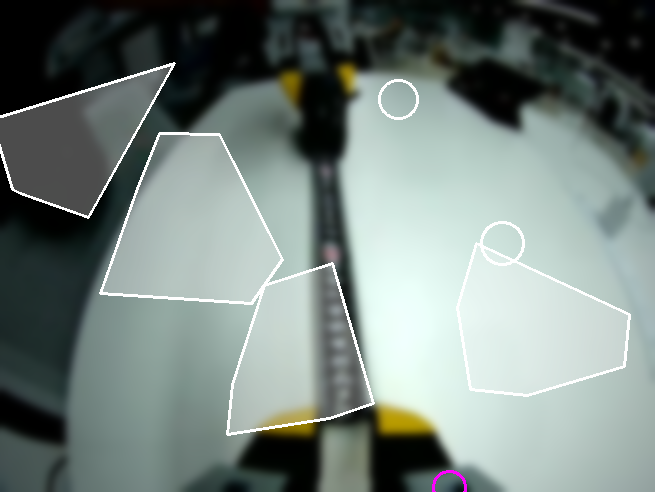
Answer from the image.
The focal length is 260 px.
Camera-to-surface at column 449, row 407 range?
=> Around 0.114 meters.
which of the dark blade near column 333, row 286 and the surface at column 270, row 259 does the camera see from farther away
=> The surface at column 270, row 259.
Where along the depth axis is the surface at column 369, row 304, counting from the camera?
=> Around 0.158 meters.
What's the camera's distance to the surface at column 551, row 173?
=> Around 0.274 meters.
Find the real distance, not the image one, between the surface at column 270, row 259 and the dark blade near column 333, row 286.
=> Around 0.054 meters.
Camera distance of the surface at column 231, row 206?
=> Around 0.226 meters.
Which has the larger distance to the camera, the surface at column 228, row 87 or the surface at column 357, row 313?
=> The surface at column 228, row 87.
